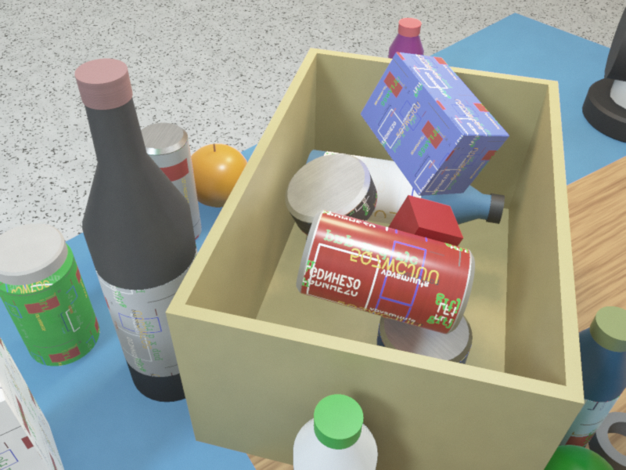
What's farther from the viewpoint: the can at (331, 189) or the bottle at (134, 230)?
It's the can.
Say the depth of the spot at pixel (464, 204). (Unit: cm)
Looks like 60.9 centimetres.
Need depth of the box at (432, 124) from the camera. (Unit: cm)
54.4 centimetres, roughly.
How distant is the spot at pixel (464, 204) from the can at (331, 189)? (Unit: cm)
I get 14.3 centimetres.
